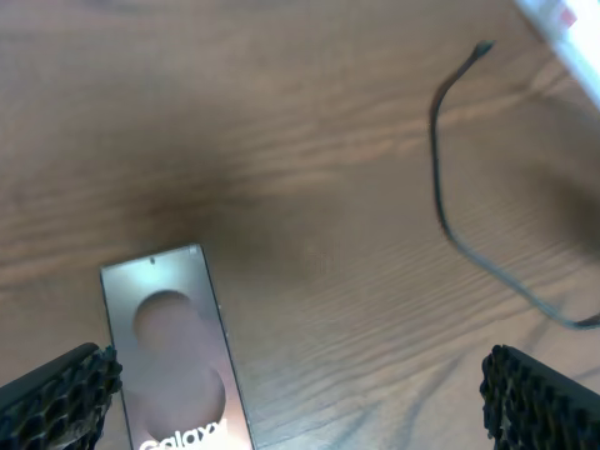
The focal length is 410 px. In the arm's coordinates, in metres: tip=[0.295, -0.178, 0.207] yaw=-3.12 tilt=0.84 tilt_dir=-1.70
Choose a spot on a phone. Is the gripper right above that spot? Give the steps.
Phone: pixel (170, 350)
Spot straight below the gripper: (250, 379)
Offset right in the image ≈ -0.058 m
Offset up in the image ≈ 0.019 m
Image right, in the arm's axes = (cos(yaw), sin(yaw)) = (cos(-3.12), sin(-3.12)) = (-1.000, -0.022)
Image up, in the arm's axes = (-sin(yaw), cos(yaw)) = (0.022, -1.000)
Move = offset right × image right + offset up × image up = -0.058 × (-1.000, -0.022) + 0.019 × (0.022, -1.000) = (0.058, -0.018) m
New position = tip + move = (0.295, -0.178) + (0.058, -0.018) = (0.353, -0.196) m
Distance to move = √(0.058² + (-0.018)²) = 0.061 m
Lined up (within 0.02 m)? 0.061 ≥ 0.02, so no
